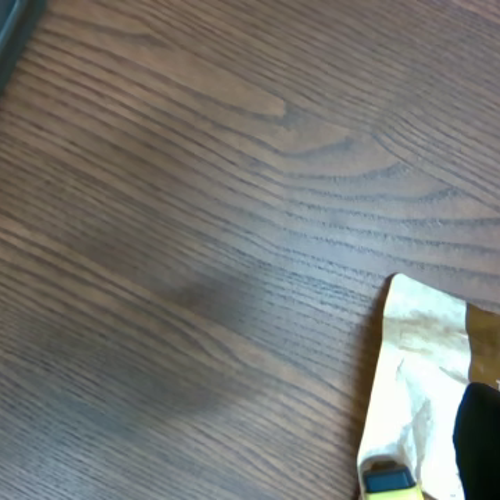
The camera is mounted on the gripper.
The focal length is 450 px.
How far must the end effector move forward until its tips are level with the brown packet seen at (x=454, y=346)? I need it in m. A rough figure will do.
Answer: 0.11 m.
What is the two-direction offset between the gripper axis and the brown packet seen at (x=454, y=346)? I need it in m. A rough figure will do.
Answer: Right by 0.13 m, then down by 0.07 m.
